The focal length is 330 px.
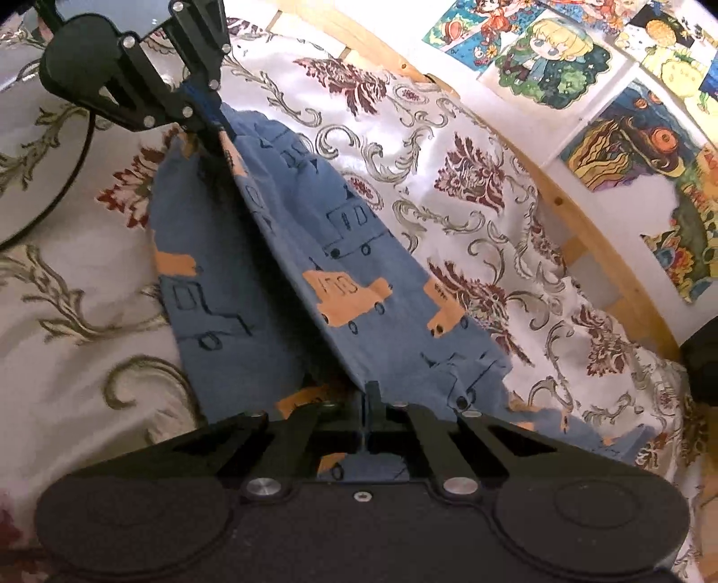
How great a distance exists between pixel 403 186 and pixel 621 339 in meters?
0.554

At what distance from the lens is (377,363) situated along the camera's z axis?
7.01 inches

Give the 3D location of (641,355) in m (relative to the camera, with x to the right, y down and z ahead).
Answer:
(0.556, 0.092, 0.493)

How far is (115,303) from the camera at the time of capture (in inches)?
5.08

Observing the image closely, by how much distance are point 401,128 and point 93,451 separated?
1.744ft

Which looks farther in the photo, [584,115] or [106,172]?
[584,115]

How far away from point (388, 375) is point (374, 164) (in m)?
0.329

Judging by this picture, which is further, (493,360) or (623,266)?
(623,266)

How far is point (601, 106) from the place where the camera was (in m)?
0.582

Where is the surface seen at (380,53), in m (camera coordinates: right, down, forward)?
(0.036, -0.549, 0.564)

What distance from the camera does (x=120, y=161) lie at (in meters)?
0.171

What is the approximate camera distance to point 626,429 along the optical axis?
0.353m

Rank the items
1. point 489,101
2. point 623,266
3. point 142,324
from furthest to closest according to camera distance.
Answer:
point 489,101, point 623,266, point 142,324

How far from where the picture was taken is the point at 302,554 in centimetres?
4.0

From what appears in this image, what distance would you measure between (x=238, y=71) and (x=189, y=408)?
32.8 centimetres

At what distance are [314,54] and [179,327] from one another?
47.1 centimetres

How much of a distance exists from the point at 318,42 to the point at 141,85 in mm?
510

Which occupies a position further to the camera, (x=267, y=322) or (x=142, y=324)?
(x=267, y=322)

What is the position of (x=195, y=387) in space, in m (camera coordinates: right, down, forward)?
(-0.072, 0.034, 0.129)

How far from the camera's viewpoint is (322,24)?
428 mm

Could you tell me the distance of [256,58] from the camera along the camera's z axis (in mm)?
292

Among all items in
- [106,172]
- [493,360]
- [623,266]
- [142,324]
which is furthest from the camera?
[623,266]

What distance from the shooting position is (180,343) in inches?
5.26
